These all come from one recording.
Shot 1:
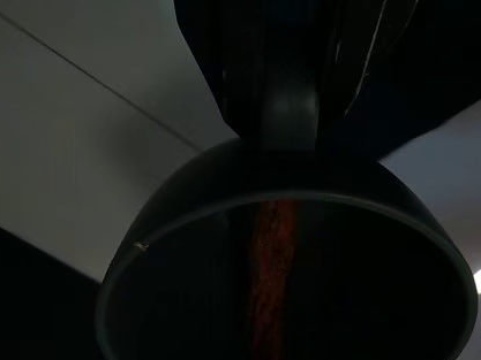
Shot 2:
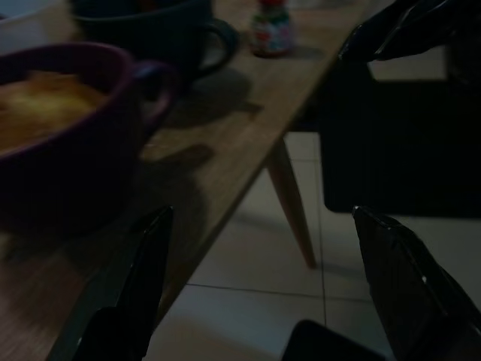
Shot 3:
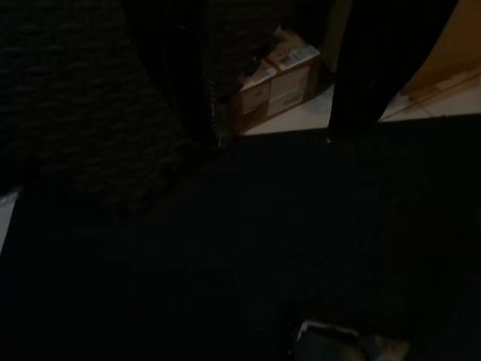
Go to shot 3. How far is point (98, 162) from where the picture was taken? 21.5 inches
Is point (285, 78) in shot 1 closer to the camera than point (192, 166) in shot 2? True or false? true
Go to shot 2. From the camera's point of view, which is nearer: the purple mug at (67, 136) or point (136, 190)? the purple mug at (67, 136)
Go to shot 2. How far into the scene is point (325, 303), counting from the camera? 33.4 inches
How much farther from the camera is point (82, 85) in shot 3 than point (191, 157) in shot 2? 11.7 inches
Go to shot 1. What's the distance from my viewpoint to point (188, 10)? 2.7 inches
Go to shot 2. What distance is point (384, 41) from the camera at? 7.4 inches
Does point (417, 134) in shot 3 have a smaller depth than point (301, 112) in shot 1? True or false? false
